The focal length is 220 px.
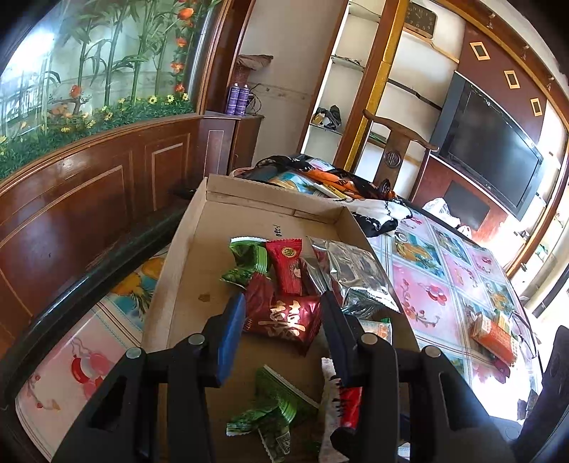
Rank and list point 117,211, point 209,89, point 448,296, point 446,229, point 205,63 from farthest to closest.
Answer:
1. point 209,89
2. point 205,63
3. point 117,211
4. point 446,229
5. point 448,296

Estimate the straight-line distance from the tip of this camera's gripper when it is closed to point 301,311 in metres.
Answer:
0.035

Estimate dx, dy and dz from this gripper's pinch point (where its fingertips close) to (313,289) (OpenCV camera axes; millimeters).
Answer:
(26, 8, 52)

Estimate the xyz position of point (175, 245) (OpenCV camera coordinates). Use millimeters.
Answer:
(-91, 5, 170)

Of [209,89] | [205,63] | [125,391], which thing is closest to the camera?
[125,391]

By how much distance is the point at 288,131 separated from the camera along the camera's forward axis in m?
1.529

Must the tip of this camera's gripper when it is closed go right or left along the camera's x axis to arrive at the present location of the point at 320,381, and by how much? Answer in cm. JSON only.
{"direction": "right", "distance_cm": 2.9}

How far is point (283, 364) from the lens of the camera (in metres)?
0.147

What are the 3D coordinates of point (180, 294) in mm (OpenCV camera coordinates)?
(-89, 47, 172)

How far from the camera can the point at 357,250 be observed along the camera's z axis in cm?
21.6

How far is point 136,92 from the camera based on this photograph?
64.0cm

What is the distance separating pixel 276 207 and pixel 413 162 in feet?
4.988

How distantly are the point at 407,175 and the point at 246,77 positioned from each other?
1404 mm

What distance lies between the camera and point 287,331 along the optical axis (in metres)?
0.148

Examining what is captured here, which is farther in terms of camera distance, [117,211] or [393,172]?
[393,172]

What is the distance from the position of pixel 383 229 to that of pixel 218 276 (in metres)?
0.304

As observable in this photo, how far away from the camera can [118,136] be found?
0.610 metres

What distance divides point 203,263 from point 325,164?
47.2cm

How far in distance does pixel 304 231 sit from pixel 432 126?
156.3 cm

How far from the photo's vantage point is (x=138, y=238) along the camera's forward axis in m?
0.206

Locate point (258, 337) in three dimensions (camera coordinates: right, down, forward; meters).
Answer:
(-0.019, 0.076, 0.159)

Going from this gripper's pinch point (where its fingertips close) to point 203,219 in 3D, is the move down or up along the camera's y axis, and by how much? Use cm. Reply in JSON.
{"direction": "up", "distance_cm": 6.0}

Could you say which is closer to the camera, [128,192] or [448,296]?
[448,296]

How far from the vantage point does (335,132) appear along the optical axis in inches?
51.77

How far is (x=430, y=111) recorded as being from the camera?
1.092 m
